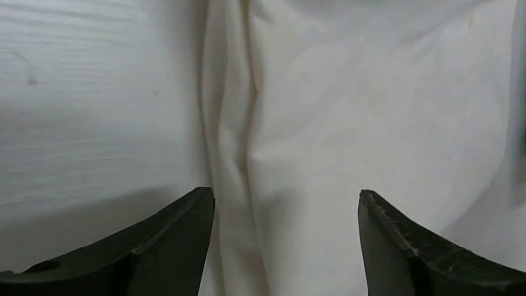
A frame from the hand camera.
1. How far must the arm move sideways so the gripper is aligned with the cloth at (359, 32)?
37 millimetres right.
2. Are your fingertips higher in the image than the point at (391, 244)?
Yes.
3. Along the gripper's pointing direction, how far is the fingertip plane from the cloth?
~100 millimetres.
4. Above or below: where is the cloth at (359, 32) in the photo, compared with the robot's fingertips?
Above.
